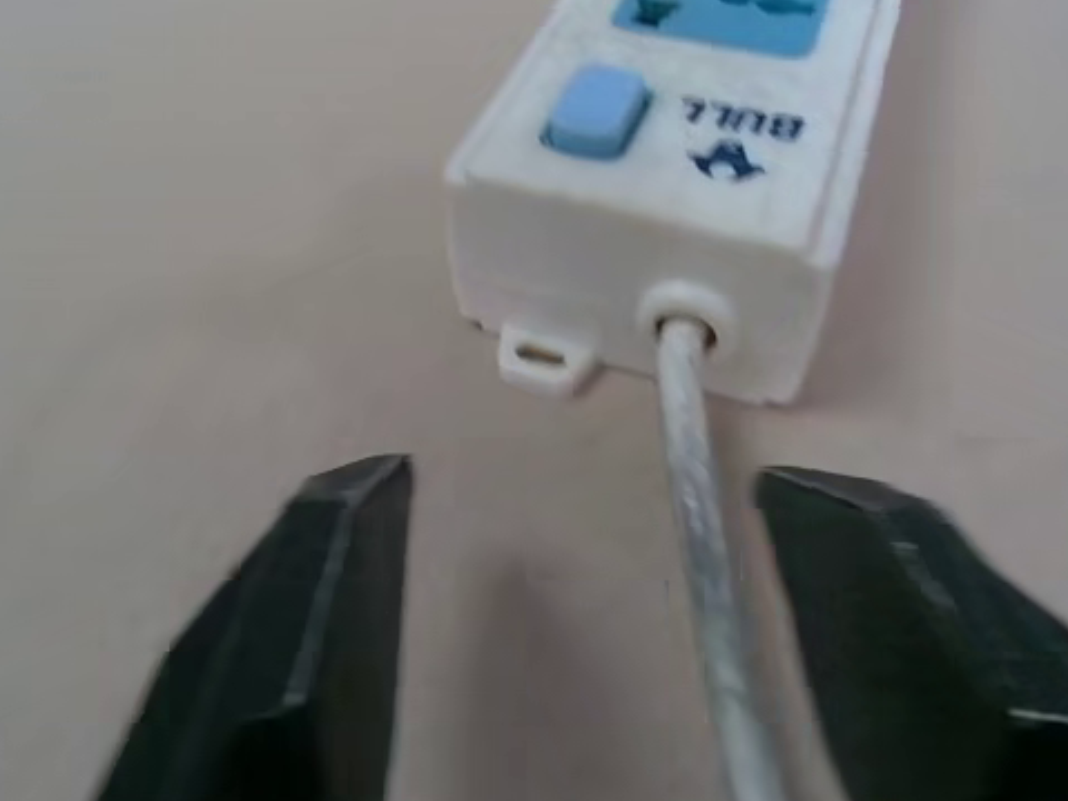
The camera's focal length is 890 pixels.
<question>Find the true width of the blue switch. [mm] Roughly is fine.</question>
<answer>12mm.</answer>
